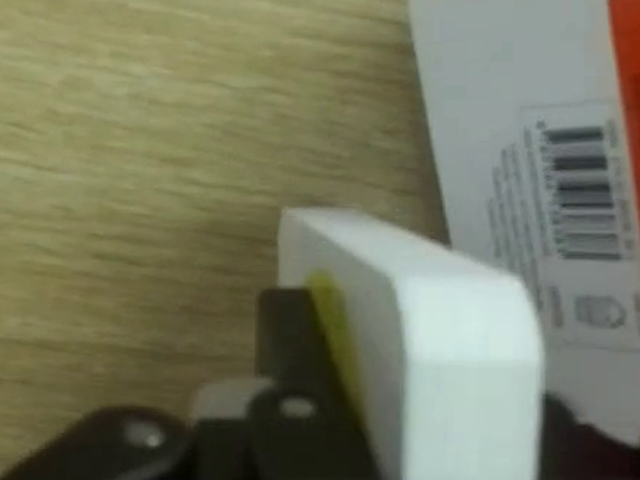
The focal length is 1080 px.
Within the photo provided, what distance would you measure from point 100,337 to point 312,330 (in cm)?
6.1

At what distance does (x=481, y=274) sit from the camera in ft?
0.400

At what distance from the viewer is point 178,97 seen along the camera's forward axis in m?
0.197

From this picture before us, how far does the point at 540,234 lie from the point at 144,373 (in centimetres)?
7.5

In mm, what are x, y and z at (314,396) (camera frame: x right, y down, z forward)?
(-1, 19, 132)

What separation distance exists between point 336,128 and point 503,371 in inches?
3.78

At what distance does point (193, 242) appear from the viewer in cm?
20.0

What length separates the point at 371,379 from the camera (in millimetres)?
126

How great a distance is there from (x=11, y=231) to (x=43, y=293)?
0.013 metres

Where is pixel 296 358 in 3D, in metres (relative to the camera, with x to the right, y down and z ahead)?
(-0.003, 0.016, 0.144)

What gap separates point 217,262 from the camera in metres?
0.201

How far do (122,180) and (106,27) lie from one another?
2.8 centimetres

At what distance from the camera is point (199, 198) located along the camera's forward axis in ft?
0.654

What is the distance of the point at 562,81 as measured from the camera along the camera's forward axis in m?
0.171

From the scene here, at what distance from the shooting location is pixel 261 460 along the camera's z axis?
117 mm

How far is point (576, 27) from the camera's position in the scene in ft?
0.550

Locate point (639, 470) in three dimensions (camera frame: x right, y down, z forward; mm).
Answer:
(34, 25, 125)
